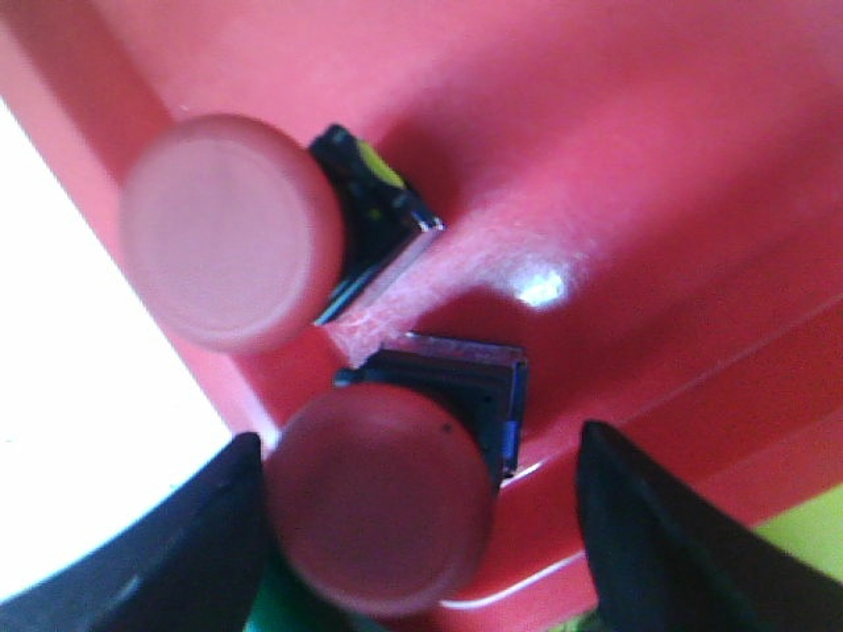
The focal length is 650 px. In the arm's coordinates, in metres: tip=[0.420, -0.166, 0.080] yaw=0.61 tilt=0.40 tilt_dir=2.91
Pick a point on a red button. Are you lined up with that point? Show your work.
Red button: at (378, 481)
Where the gripper would land: (434, 478)
Error right in the image ≈ -0.003 m
Error up in the image ≈ 0.006 m
Image right, in the arm's axes = (cos(yaw), sin(yaw)) = (cos(0.61), sin(0.61)) = (0.820, 0.573)
Image up, in the arm's axes = (-sin(yaw), cos(yaw)) = (-0.573, 0.820)
Move = error right × image right + error up × image up = -0.003 × (0.820, 0.573) + 0.006 × (-0.573, 0.820) = (-0.006, 0.003) m
Goal = tip + move = (0.420, -0.166) + (-0.006, 0.003) = (0.414, -0.163) m
Length of the move = √((-0.006)² + 0.003²) = 0.007 m
Lined up (within 0.02 m)? 0.007 < 0.02, so yes
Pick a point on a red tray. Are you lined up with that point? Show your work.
Red tray: at (627, 163)
Where the gripper would land: (434, 478)
Error right in the image ≈ 0.035 m
Error up in the image ≈ 0.060 m
Image right, in the arm's axes = (cos(yaw), sin(yaw)) = (cos(0.61), sin(0.61)) = (0.820, 0.573)
Image up, in the arm's axes = (-sin(yaw), cos(yaw)) = (-0.573, 0.820)
Move = error right × image right + error up × image up = 0.035 × (0.820, 0.573) + 0.060 × (-0.573, 0.820) = (-0.006, 0.069) m
Goal = tip + move = (0.420, -0.166) + (-0.006, 0.069) = (0.414, -0.097) m
Length of the move = √((-0.006)² + 0.069²) = 0.069 m
Lined up (within 0.02 m)? 0.069 ≥ 0.02, so no
